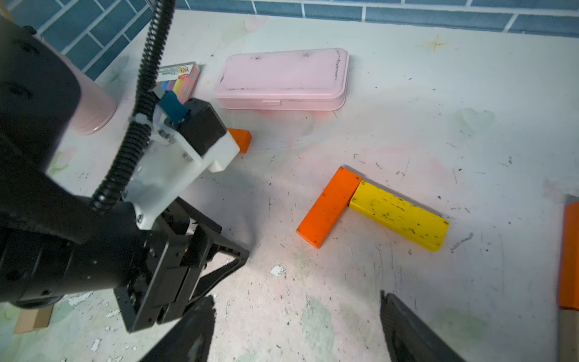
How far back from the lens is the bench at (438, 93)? Around 10.6 in
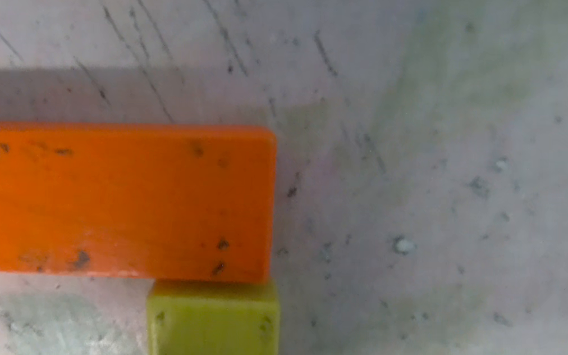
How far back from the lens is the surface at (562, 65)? Around 3.6 in
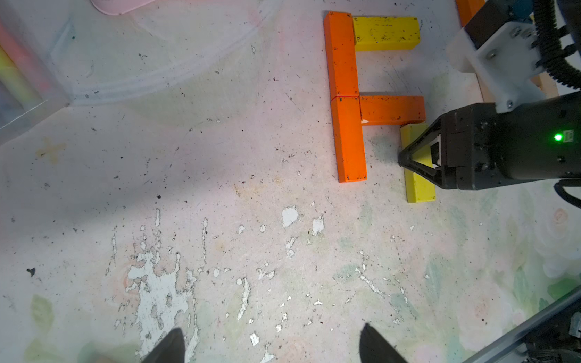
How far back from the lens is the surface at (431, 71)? Around 13.1 in
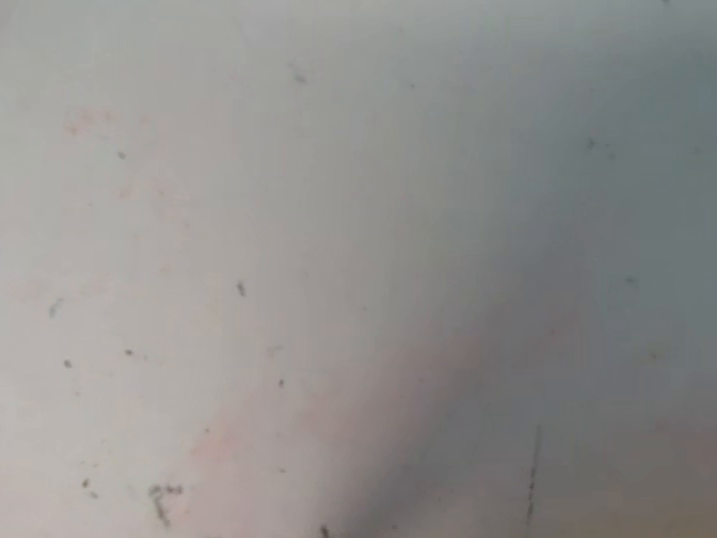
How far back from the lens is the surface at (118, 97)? Around 4.9 in
